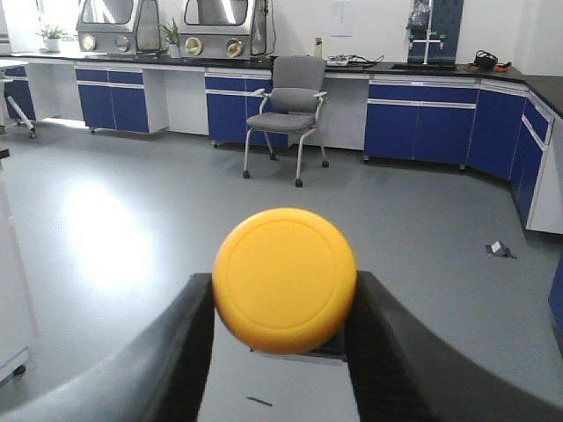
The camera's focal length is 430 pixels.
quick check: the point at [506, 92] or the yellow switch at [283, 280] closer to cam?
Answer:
the yellow switch at [283, 280]
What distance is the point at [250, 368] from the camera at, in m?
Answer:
roughly 1.522 meters
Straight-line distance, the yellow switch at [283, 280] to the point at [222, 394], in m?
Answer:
roughly 1.462 meters
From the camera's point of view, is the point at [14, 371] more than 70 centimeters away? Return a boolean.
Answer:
true
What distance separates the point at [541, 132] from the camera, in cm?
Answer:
roughly 230.4 centimeters
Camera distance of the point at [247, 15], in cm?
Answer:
roughly 379.0 centimeters
